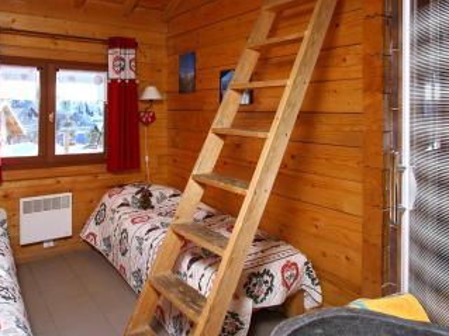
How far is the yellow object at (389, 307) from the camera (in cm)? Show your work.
Edges: (348, 303), (430, 321)
Actual size ~ 24.6 cm
Size in the image = sqrt((430 - 348)**2 + (321 - 303)**2) = 84 px
Focal length ~ 370 px
Distance from the camera = focal length * actual size / size in the image = 370 * 24.6 / 84 = 108.4 cm
